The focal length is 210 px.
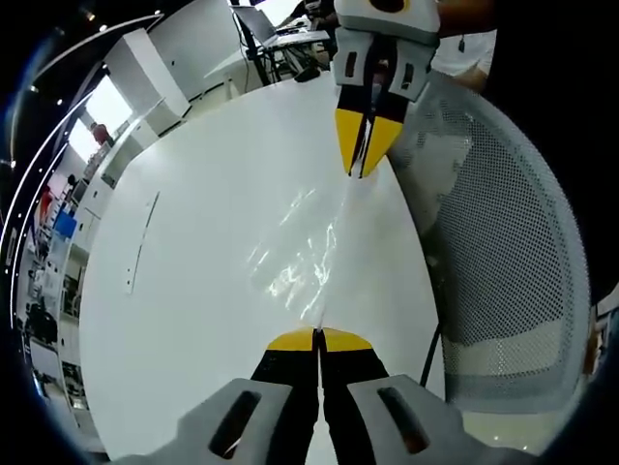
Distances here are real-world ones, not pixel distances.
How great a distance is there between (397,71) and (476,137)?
0.472 feet

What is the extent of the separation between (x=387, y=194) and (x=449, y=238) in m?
0.111

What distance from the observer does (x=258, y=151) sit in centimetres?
40.3

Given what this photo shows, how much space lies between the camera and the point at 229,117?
54.8 cm

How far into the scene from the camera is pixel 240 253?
0.295 m

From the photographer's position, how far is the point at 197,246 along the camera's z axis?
1.057 feet

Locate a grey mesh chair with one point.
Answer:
[513,252]

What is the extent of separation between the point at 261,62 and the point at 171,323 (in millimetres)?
1025

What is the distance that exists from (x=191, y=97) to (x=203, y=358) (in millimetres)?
5012

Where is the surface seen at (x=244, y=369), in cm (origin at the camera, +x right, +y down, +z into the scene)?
(-9.2, 17.9, 21.2)

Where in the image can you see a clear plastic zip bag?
(308, 246)

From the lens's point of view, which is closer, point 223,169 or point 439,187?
point 439,187

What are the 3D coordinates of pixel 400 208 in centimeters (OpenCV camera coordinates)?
(12.1, -3.3, 26.9)

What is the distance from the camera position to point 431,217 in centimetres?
25.2

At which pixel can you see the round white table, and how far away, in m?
(193, 291), 0.283 m

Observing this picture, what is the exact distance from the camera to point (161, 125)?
253.8cm

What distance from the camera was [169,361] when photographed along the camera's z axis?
0.755 ft

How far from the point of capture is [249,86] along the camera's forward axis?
1799mm

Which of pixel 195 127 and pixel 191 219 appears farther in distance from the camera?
pixel 195 127

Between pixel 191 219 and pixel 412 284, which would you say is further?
pixel 191 219
